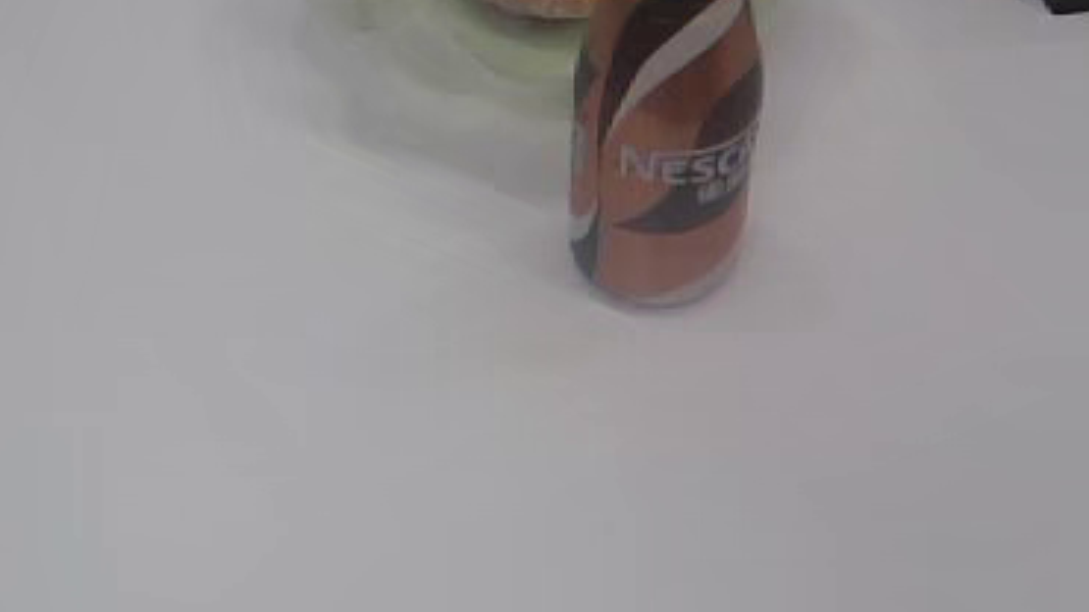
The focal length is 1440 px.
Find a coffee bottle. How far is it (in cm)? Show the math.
Pixel: (666, 83)
Edges: (591, 34), (759, 38)
Size in the image = sqrt((759 - 591)^2 + (38 - 34)^2) = 168 px
Actual size: about 4.8 cm
Depth = focal length * actual size / size in the image = 1440 * 4.8 / 168 = 41.1 cm
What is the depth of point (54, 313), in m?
0.481
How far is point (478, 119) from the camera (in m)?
0.538
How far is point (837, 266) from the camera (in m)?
0.487
